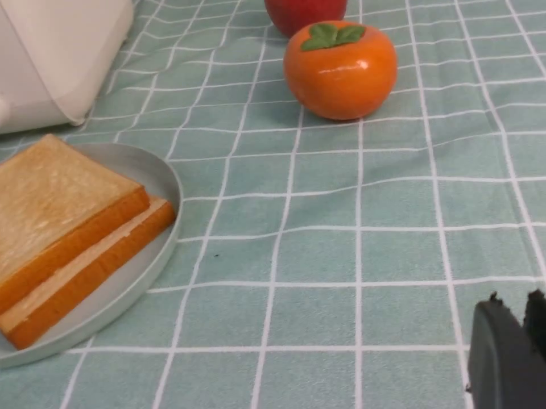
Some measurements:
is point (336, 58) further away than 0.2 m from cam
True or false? True
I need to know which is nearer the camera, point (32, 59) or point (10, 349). point (10, 349)
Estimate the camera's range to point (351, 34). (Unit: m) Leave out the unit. 0.380
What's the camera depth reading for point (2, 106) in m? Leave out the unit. 0.420
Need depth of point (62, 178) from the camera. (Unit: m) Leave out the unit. 0.344
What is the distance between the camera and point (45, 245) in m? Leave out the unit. 0.296
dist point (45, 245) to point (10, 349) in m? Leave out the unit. 0.058
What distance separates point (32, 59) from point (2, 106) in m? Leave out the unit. 0.049
